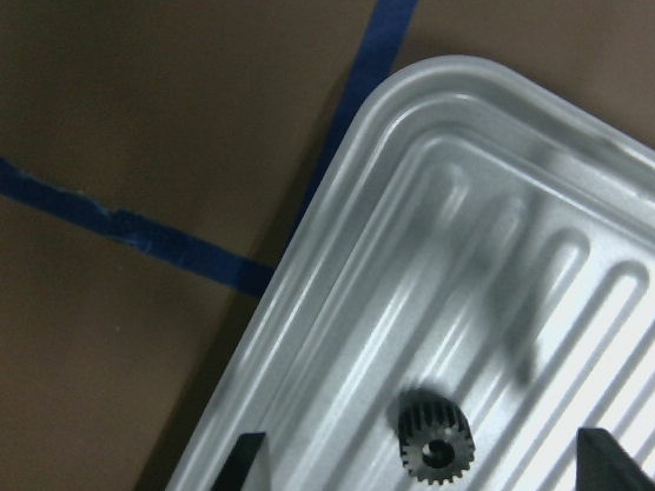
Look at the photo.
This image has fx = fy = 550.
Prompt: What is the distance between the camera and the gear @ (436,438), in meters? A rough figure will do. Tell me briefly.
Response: The gear @ (436,438) has a depth from the camera of 0.16 meters.

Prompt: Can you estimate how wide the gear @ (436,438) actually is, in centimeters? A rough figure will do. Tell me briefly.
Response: A gripper closing on the gear @ (436,438) needs an opening of about 2 centimeters.

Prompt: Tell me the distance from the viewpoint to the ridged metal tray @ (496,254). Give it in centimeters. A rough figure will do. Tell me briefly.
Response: The depth of the ridged metal tray @ (496,254) is 15 centimeters.

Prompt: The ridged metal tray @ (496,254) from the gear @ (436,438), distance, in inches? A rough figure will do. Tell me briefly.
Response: Measured point to point, the ridged metal tray @ (496,254) and the gear @ (436,438) are 2 inches apart.

